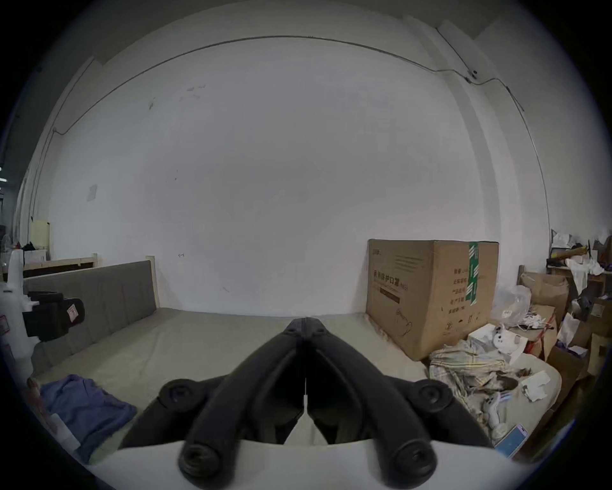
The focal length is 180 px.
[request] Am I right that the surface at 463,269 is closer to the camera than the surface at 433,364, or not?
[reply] no
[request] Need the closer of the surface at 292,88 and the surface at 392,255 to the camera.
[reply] the surface at 392,255
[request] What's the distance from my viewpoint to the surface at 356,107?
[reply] roughly 1.099 m
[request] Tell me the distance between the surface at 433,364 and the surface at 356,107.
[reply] roughly 1.640 m
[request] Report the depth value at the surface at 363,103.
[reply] roughly 1.100 m
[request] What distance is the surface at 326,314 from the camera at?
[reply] roughly 1.136 m
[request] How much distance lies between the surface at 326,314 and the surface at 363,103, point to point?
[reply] roughly 1.615 m
